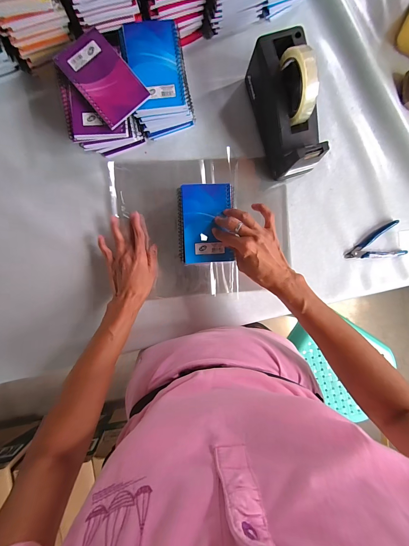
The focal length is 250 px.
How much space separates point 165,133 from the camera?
1.571 feet

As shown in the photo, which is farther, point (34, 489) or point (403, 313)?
point (403, 313)

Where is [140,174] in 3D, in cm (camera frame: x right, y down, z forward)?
(-11.8, -18.2, 47.1)

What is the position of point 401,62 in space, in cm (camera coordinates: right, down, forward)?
(38.6, -41.2, 49.8)

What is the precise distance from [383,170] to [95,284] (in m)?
0.60

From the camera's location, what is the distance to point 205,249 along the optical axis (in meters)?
0.43

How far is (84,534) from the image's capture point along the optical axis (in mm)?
159

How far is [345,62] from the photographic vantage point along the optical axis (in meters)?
0.50

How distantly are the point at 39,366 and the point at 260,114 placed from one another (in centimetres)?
61.1

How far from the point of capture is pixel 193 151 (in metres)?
0.48

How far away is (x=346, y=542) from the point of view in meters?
0.14

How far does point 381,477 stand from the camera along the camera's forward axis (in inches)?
6.81

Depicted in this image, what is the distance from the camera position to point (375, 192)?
1.673 ft

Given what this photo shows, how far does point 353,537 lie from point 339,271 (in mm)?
439

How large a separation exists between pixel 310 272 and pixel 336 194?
0.16 metres

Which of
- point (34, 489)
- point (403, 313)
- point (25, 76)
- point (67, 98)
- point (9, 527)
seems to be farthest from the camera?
point (403, 313)

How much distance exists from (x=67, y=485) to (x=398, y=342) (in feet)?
5.65

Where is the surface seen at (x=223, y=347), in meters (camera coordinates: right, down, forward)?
(0.027, 0.106, 0.366)

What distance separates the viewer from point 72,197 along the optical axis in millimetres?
485

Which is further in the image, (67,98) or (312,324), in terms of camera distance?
(67,98)

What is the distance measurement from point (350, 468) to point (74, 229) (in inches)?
20.25

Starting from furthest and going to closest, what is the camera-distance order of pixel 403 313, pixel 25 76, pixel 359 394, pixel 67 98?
1. pixel 403 313
2. pixel 25 76
3. pixel 67 98
4. pixel 359 394

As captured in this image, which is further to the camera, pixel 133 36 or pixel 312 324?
pixel 133 36
